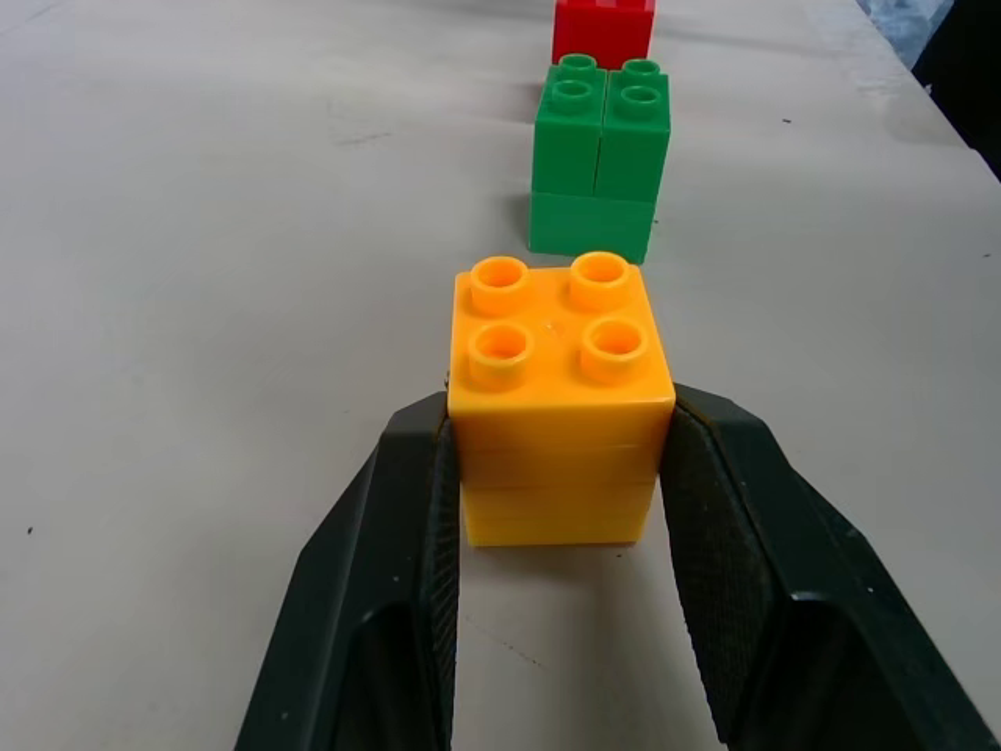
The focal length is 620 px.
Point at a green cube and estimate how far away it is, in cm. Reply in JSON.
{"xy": [637, 102], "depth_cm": 14.2}
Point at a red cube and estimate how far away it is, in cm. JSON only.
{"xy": [606, 30], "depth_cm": 19.6}
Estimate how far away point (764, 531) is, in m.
0.062
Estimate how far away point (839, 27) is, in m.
0.285
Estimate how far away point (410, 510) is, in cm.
6.8
